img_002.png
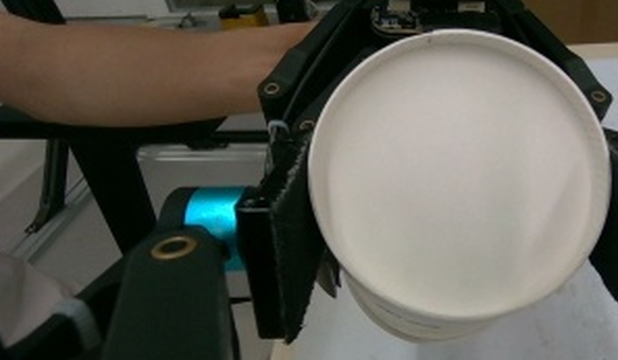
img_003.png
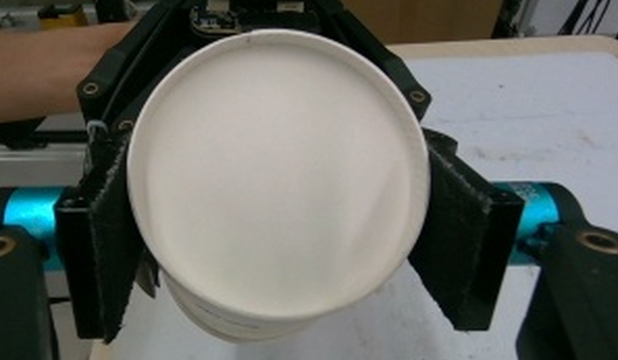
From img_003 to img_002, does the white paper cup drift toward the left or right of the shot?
Right.
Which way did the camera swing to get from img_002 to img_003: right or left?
Right.
